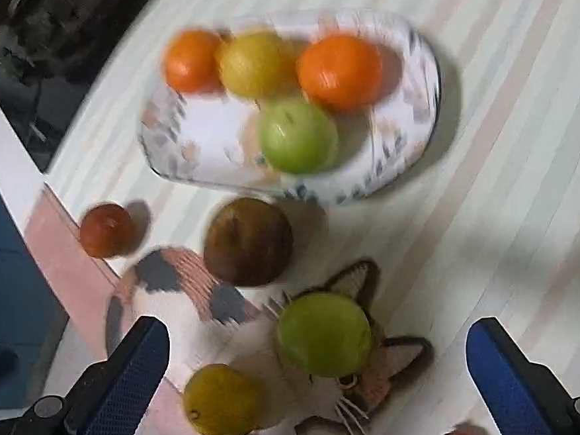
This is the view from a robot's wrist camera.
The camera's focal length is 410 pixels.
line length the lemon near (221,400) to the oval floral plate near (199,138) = 229 mm.
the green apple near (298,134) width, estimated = 52 mm.
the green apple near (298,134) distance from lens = 258 mm.
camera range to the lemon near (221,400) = 247 mm.
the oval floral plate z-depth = 361 mm.
